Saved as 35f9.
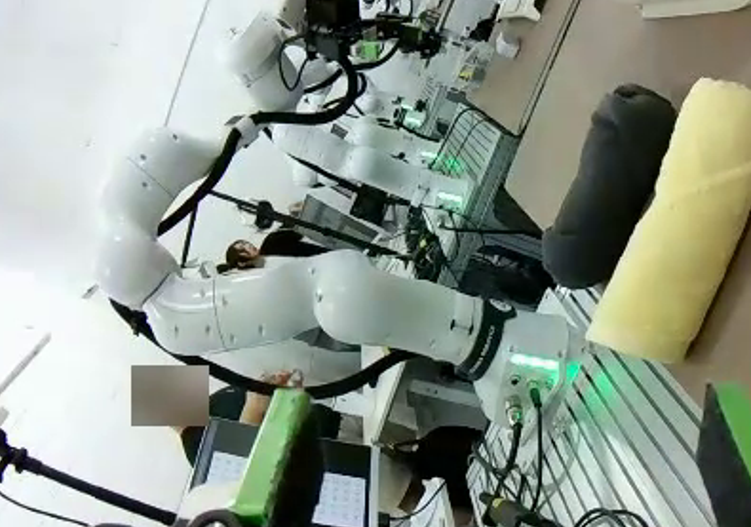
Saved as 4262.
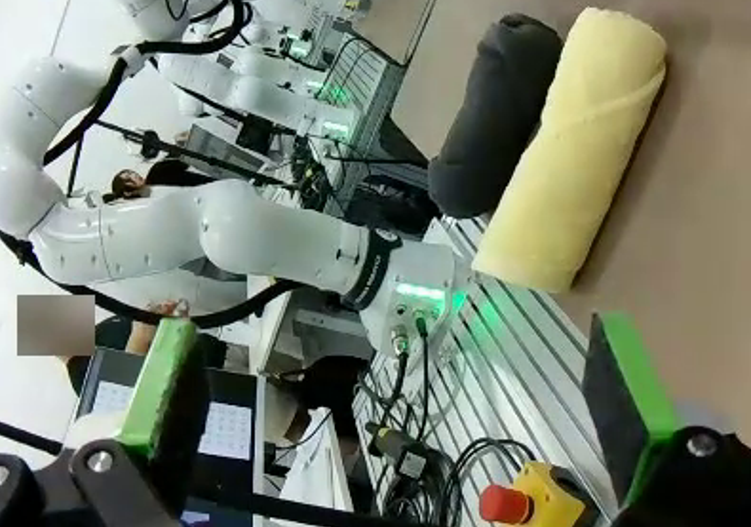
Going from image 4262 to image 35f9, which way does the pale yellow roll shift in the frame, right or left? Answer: Right
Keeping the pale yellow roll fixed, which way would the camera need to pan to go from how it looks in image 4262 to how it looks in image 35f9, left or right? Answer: Left
